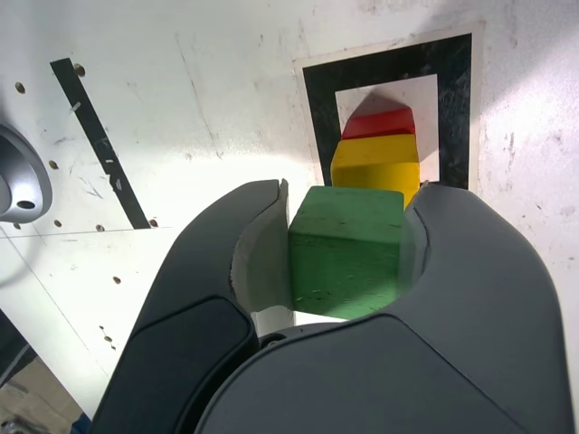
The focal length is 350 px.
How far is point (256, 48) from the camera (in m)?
0.23
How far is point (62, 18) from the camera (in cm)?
24.5
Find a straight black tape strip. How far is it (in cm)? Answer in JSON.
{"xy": [63, 68], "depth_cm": 26.5}
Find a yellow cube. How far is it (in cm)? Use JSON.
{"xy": [381, 163], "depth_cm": 16.4}
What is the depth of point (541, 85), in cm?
19.8
